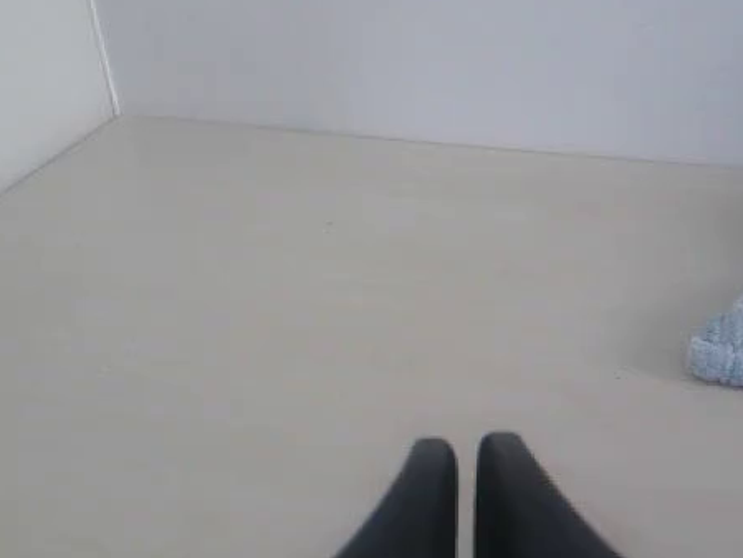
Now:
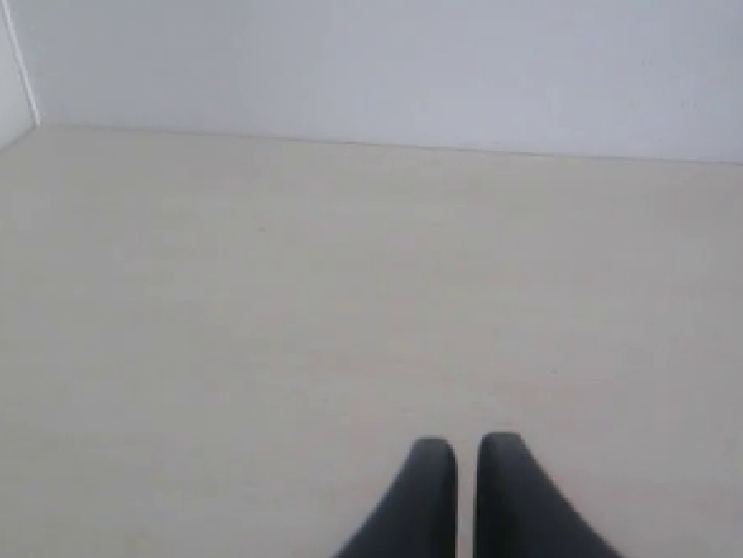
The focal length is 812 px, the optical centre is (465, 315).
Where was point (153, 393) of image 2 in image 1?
[219, 380]
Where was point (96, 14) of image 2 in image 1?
[176, 9]
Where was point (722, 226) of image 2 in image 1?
out of view
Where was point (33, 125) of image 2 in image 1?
[114, 115]
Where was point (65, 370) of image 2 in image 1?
[136, 354]
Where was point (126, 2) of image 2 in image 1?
out of view
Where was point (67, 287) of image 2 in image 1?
[139, 274]
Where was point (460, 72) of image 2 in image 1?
[528, 73]
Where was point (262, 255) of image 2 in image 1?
[327, 250]
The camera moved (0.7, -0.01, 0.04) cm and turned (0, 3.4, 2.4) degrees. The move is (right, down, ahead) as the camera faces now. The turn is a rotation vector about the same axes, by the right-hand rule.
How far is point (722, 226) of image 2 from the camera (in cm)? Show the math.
Same point in image 1: out of view, so can't triangulate
Estimated depth: about 57.8 cm
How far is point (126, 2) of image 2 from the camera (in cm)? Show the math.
Same point in image 1: out of view, so can't triangulate
Estimated depth: about 65.4 cm
